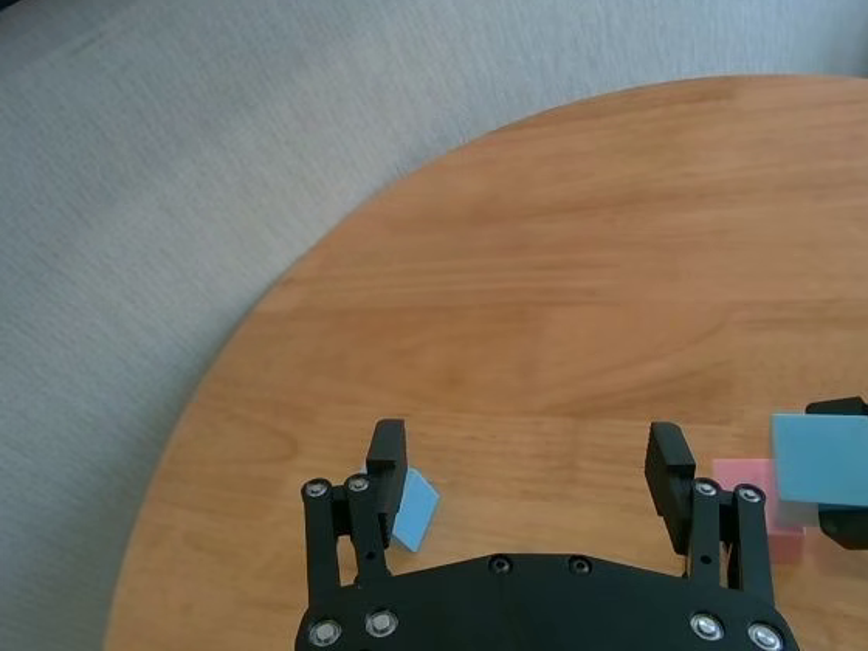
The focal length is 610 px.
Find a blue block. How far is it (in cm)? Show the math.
Position in the image: (825, 453)
Edge pixels: (827, 416), (827, 506)
Apparent span = 506 - 416 = 90 px
Real span ≈ 2.9 cm
Distance = focal length · real span / apparent span = 610 · 2.9 / 90 = 19.7 cm
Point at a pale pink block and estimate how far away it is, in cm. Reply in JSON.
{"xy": [786, 530], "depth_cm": 21.9}
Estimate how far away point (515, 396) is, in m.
0.34
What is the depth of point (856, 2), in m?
1.14
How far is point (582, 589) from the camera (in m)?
0.10
